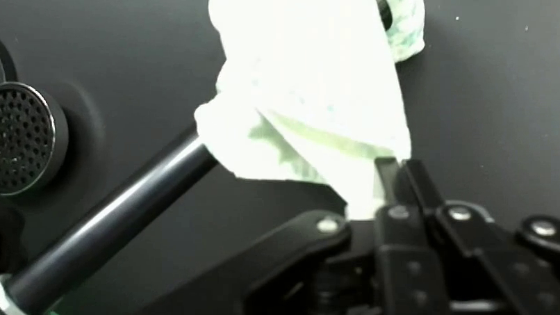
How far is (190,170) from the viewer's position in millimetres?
205

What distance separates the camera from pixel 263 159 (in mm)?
201

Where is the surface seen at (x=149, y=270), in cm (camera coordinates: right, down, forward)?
(-10.2, 8.9, 41.3)

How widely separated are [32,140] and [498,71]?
351 mm

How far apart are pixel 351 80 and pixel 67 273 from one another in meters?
0.13

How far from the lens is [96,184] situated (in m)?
0.43

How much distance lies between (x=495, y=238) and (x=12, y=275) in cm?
17.2

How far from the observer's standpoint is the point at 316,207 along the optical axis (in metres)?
0.37

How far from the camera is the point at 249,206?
38.9 centimetres

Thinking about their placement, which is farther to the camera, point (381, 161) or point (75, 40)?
point (75, 40)

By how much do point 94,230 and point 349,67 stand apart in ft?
0.37

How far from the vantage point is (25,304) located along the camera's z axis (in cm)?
19.4

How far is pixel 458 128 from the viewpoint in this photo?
34.4 cm

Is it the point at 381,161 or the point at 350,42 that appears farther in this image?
the point at 350,42

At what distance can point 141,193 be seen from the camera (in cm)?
20.1

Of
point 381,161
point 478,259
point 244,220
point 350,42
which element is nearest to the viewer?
point 478,259

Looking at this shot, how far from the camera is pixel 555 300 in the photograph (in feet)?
0.29

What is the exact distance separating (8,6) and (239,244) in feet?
0.97

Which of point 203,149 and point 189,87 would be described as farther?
point 189,87

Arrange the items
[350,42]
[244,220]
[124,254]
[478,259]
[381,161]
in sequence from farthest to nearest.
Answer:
[124,254]
[244,220]
[350,42]
[381,161]
[478,259]

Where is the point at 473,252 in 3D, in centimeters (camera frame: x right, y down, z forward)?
(4.1, 2.0, 10.6)

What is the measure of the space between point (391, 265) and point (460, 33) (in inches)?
11.30

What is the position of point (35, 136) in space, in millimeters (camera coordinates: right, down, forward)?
(-189, -17, 407)
